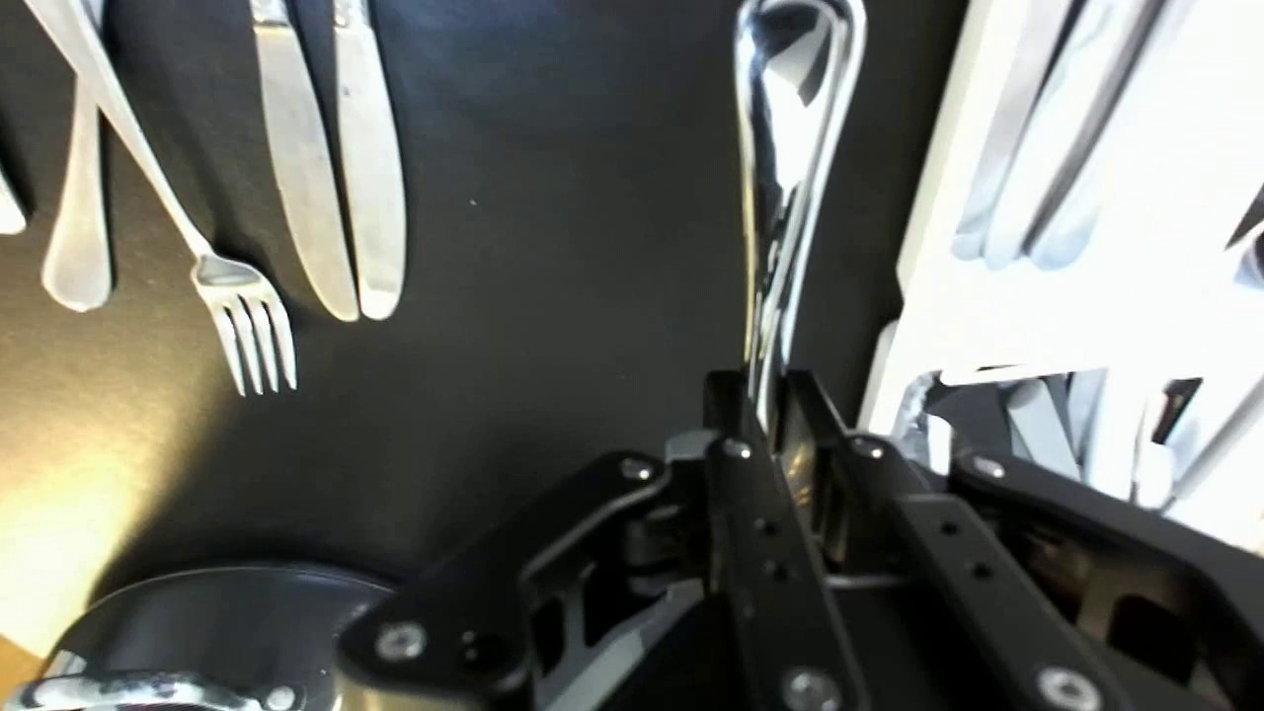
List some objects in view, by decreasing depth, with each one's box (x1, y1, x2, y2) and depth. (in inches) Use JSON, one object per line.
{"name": "silver fork", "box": [26, 0, 297, 395], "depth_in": 10.8}
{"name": "silver table knife", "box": [1027, 1, 1191, 270], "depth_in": 10.6}
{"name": "silver utensil handle", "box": [41, 0, 112, 312], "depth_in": 10.0}
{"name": "silver table knife", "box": [0, 170, 27, 235], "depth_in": 9.5}
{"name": "silver table knife", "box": [334, 0, 406, 320], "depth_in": 9.2}
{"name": "silver table knife", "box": [952, 0, 1070, 260], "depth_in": 9.2}
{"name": "silver table knife", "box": [251, 0, 359, 321], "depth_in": 9.0}
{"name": "silver utensil handle", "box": [26, 0, 212, 257], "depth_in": 8.4}

